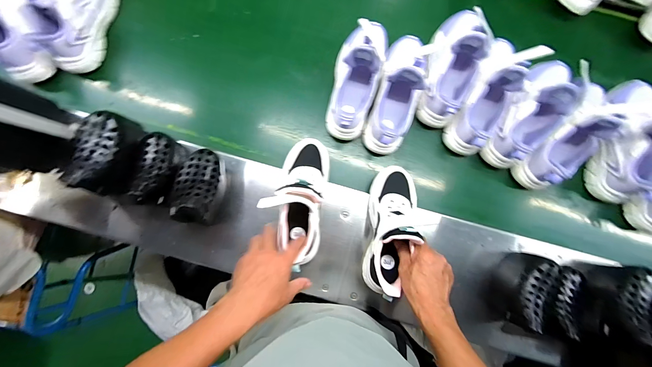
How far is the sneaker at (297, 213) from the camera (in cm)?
50.8
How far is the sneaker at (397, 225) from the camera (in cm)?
50.9
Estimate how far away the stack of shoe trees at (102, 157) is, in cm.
49.0
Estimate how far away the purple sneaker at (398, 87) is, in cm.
54.9
